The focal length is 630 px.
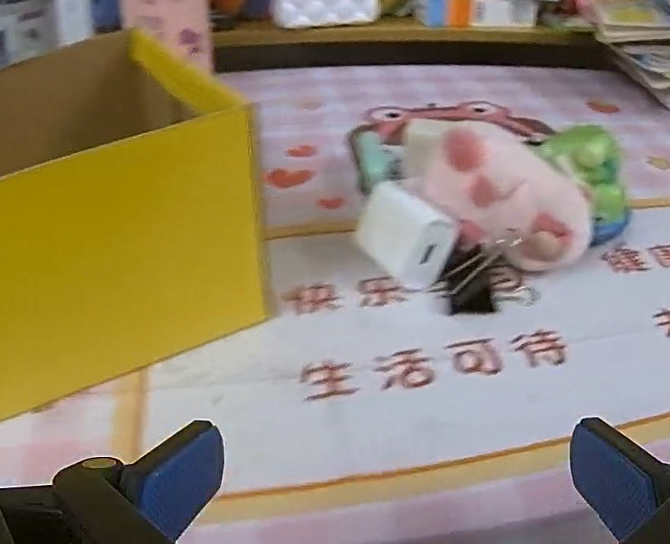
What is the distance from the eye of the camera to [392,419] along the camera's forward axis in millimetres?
274

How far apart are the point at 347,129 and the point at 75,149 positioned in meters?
0.235

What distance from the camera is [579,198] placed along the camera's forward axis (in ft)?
1.122

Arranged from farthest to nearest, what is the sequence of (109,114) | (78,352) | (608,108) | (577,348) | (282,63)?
(282,63) → (608,108) → (109,114) → (577,348) → (78,352)

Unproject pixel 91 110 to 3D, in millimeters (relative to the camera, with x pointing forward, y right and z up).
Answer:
(421, -177, 115)

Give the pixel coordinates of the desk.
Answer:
(565, 419)

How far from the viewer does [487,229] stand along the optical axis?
341 millimetres

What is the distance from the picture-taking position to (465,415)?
274 mm

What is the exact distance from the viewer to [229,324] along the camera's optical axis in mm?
317

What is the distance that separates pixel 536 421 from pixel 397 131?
13.24 inches

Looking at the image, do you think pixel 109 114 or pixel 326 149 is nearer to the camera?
pixel 109 114

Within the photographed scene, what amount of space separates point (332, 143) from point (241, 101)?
0.839 feet

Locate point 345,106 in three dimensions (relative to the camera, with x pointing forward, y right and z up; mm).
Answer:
(595, 9, 160)

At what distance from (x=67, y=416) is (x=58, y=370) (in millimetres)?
22

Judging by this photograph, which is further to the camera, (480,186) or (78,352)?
(480,186)

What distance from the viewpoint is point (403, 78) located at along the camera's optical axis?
66.8 centimetres

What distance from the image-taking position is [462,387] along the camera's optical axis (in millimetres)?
288

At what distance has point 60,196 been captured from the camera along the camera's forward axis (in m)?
0.235
